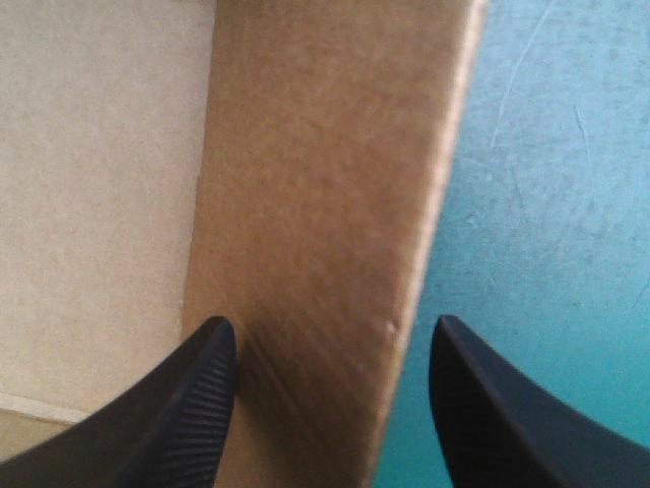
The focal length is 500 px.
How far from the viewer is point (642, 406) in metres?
0.191

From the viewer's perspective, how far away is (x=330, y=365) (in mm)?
95

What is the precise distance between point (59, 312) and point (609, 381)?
0.682 ft

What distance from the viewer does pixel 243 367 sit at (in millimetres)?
132

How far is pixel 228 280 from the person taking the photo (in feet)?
0.477

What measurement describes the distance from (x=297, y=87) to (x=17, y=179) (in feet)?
0.407

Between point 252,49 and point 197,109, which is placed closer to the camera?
point 252,49

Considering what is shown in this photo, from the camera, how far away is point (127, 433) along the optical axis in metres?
0.072

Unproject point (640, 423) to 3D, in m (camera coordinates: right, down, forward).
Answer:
(0.121, 0.077, 0.193)

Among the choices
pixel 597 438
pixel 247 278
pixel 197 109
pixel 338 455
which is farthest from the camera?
pixel 197 109

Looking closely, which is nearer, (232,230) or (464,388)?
(464,388)

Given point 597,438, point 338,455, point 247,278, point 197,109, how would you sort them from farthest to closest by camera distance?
point 197,109
point 247,278
point 338,455
point 597,438

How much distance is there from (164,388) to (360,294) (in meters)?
0.037

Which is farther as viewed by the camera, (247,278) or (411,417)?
(411,417)

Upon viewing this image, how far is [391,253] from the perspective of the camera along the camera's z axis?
8.1 centimetres

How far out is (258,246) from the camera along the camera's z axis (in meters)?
0.126

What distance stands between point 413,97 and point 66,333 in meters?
0.172

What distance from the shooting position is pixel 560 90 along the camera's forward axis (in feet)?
0.546

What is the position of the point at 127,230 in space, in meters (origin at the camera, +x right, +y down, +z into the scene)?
(-0.071, 0.004, 0.182)

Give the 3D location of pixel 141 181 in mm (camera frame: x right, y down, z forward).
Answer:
(-64, -14, 178)

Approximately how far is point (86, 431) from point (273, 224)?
0.058 meters

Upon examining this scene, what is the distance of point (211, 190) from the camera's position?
0.533 feet

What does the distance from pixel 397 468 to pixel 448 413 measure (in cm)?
11.3
